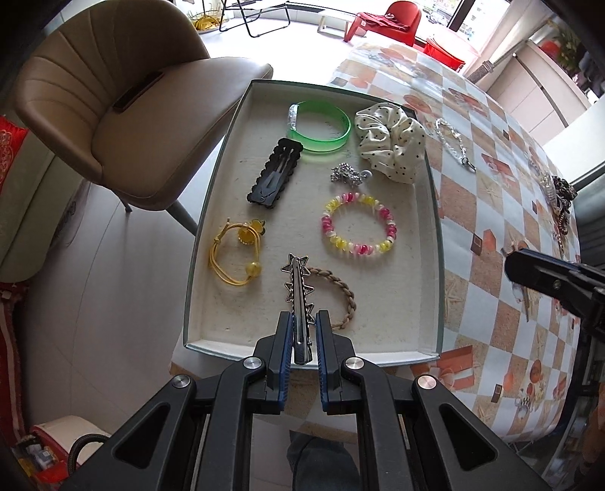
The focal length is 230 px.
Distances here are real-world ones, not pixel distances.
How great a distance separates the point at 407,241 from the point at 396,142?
4.19 inches

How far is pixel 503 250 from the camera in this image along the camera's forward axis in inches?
9.64

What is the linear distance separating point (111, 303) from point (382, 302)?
97.5 centimetres

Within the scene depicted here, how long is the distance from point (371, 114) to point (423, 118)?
124 mm

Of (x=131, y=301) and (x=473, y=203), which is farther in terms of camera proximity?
(x=131, y=301)

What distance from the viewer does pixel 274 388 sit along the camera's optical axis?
0.235 feet

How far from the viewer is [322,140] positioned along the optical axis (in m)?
0.222

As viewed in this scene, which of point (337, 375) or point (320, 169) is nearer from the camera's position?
point (337, 375)

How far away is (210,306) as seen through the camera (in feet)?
0.615

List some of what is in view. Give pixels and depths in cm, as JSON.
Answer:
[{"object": "tray", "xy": [212, 211], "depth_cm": 18.8}]

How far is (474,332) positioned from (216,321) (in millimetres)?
280

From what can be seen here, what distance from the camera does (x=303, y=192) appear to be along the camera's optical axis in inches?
8.65

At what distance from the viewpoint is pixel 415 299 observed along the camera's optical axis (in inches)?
8.33

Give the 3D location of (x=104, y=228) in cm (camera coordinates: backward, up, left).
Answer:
(-73.6, 13.1, 87.7)

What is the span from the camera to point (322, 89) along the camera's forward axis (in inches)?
8.99

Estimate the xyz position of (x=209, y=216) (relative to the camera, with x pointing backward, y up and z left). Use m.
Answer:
(-0.183, 0.035, 0.081)

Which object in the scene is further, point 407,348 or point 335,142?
point 335,142

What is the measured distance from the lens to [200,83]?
16.11 inches
